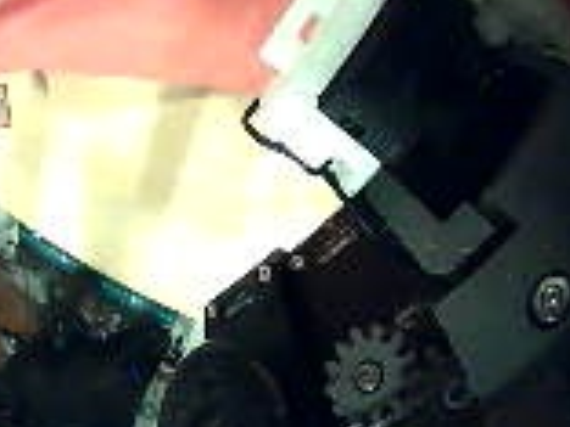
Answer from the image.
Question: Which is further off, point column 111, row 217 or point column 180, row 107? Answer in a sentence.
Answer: Point column 111, row 217 is further.

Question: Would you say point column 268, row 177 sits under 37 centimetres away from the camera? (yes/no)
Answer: Yes

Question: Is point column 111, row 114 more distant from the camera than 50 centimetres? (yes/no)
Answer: No

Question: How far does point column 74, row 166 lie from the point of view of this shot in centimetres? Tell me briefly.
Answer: Estimated at 23.2 centimetres.

